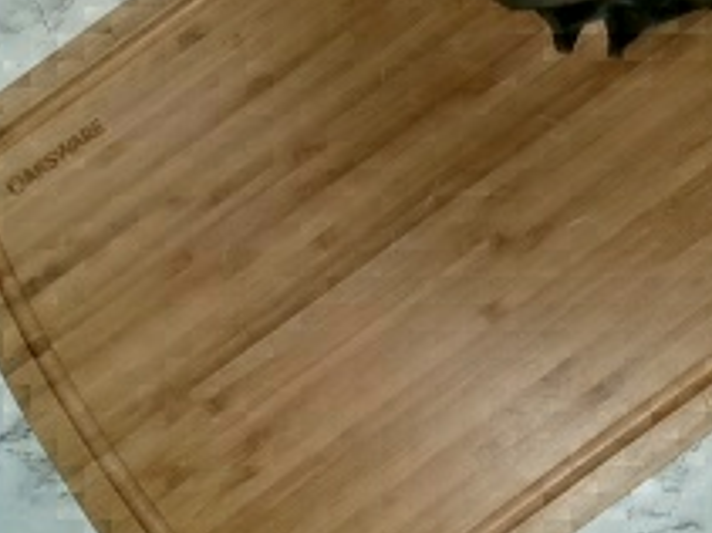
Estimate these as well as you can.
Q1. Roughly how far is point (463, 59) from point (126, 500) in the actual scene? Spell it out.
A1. nine inches

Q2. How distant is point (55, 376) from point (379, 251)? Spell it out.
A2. six inches

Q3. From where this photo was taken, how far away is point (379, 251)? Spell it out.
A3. seventeen inches

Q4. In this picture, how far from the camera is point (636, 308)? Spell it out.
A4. sixteen inches

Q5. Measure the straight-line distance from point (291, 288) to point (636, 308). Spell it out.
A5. six inches

